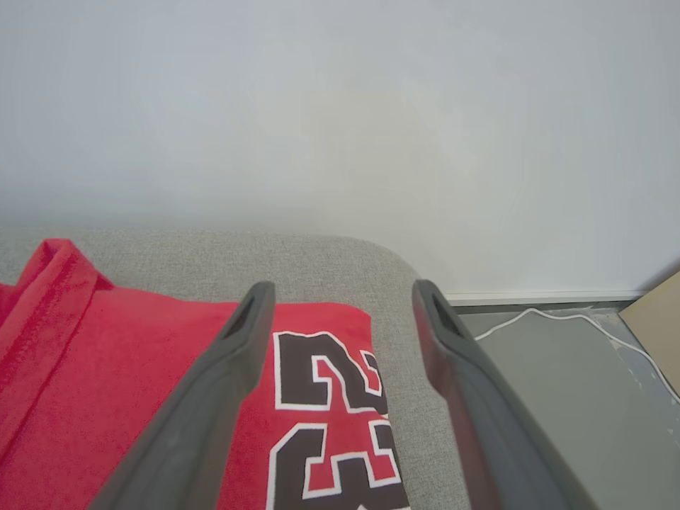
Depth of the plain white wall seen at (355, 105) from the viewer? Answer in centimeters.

36.2 centimeters

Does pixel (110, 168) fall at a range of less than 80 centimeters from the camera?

yes

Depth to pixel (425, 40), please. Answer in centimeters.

32.2 centimeters

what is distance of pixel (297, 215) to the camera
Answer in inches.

18.4 inches

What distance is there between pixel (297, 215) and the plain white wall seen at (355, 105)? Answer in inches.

6.5 inches

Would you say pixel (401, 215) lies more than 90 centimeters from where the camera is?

no

